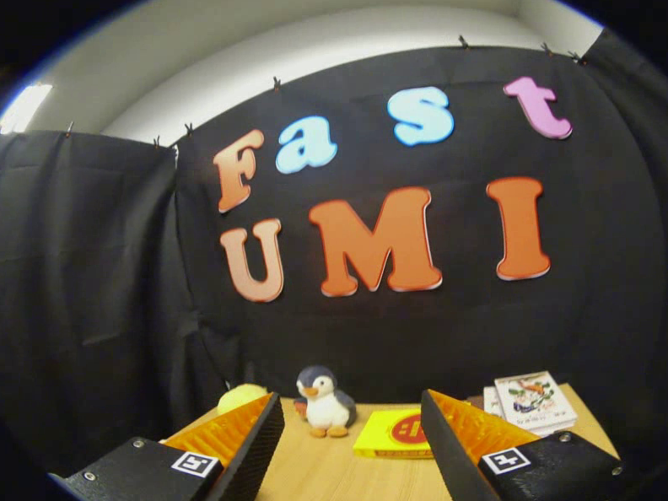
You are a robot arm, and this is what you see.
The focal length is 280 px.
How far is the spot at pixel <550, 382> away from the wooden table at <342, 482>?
53.4 cm.
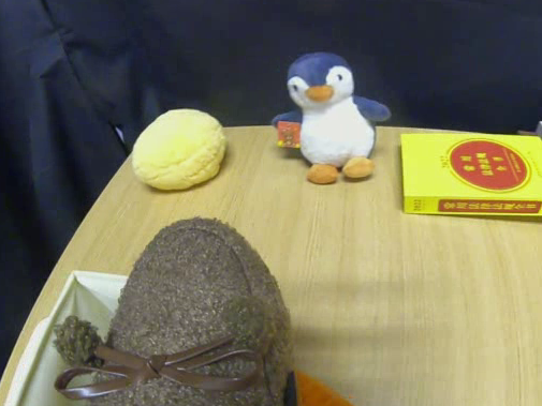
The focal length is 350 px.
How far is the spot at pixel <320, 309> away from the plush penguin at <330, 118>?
32.1 cm.
